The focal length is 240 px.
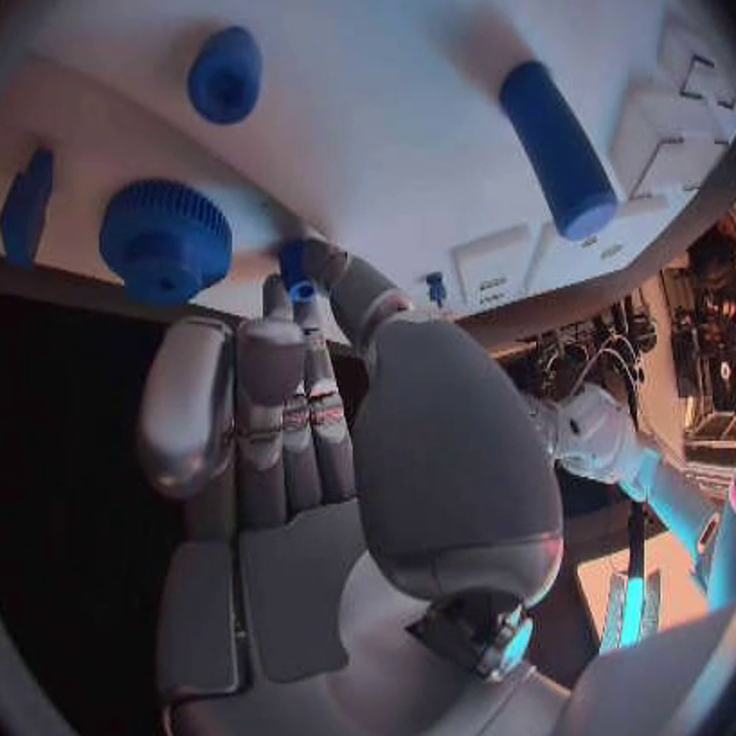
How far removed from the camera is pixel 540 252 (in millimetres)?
145

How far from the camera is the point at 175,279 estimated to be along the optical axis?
8.1 cm

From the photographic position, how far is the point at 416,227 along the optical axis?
116mm

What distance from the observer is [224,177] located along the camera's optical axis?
6.9 centimetres

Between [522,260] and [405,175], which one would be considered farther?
[522,260]

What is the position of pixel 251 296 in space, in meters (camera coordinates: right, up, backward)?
(-0.084, 0.041, -0.158)

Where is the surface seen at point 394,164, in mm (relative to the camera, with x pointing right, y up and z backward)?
(10, 56, -73)

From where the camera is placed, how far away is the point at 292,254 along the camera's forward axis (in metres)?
0.114

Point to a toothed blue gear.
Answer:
[166, 240]

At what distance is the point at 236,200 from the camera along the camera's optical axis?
8.1 centimetres

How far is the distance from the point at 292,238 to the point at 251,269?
1.40 inches

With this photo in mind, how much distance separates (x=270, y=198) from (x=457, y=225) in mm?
96

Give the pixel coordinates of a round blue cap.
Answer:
(225, 74)

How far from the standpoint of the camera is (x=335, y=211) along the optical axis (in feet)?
0.305

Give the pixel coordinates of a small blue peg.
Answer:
(296,269)

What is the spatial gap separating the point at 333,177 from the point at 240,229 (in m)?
0.052

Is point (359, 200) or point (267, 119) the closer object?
point (267, 119)

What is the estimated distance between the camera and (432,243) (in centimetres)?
13.5

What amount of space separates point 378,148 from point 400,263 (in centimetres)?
8.9

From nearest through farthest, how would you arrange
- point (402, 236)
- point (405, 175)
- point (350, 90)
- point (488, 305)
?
point (350, 90) → point (405, 175) → point (402, 236) → point (488, 305)

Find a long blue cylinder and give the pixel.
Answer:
(556, 144)
